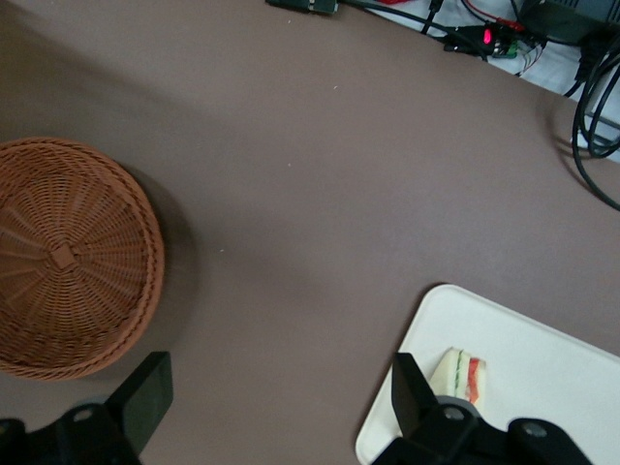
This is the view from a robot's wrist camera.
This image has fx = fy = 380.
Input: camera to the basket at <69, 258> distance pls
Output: 48.6 cm.
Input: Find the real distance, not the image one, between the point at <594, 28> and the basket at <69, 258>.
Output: 69.2 cm.
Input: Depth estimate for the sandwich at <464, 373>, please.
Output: 47.3 cm.
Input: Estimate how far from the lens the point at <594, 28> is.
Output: 42.7 cm.
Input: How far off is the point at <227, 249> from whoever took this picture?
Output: 49.3 cm.
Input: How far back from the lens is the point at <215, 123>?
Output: 48.7 cm.
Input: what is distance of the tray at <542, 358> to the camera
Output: 48.1 cm.
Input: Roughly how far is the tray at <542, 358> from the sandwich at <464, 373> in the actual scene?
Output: 10.7 cm.
